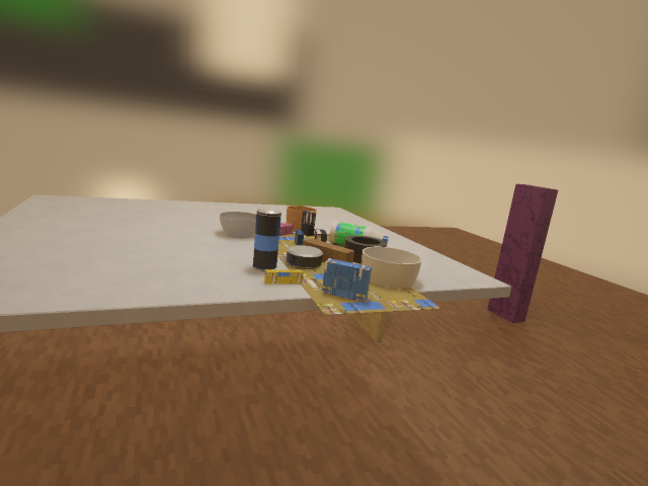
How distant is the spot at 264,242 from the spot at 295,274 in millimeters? 103
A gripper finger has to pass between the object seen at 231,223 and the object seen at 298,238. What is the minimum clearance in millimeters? 102
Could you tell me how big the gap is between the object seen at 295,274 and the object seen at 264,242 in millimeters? 59
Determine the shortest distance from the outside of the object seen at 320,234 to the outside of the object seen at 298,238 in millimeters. 55
